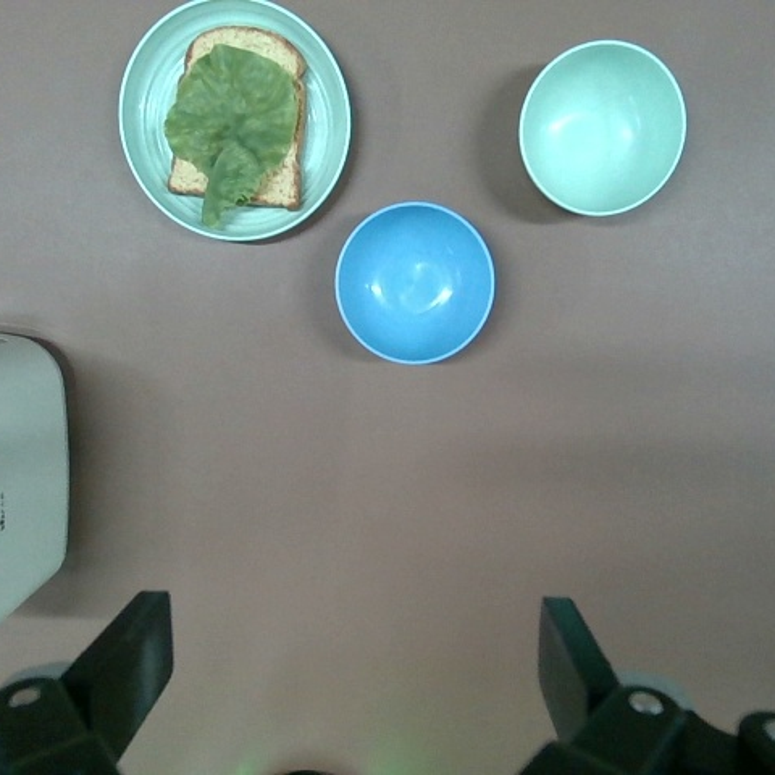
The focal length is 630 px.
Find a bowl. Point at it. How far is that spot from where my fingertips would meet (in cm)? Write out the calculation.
Where the fingertips would meet: pixel (356, 631), depth ~ 16.4 cm
Bowl: pixel (604, 112), depth ~ 53.8 cm
Forward = object depth - fingertip depth = 53.8 - 16.4 = 37.4 cm
Right of the fingertips ~ 19.1 cm
Down from the fingertips ~ -30.7 cm
Total distance = sqrt(forward**2 + right**2 + down**2) = sqrt(37.4**2 + 19.1**2 + (-30.7)**2) = 52.0 cm
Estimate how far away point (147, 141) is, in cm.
54.5
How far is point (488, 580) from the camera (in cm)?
63.8
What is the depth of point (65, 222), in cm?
57.2
